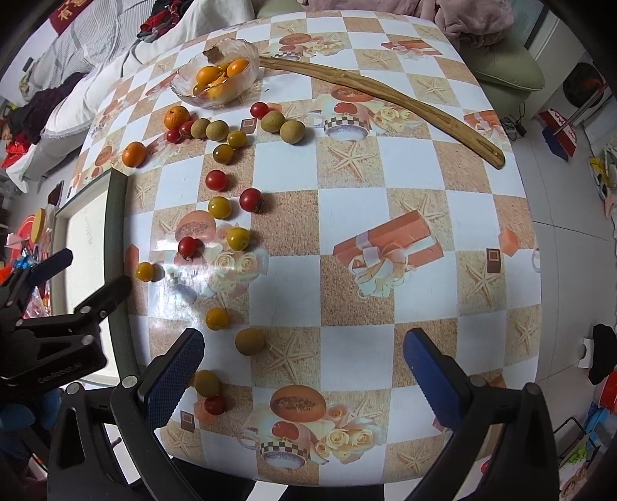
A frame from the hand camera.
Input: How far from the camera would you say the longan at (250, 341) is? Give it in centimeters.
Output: 19.2
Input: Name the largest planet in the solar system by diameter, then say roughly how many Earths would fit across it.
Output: Jupiter, about 11
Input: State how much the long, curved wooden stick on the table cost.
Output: Can't tell from the photo
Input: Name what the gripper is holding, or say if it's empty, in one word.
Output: Nothing
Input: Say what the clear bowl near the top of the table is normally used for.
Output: Holding or serving food
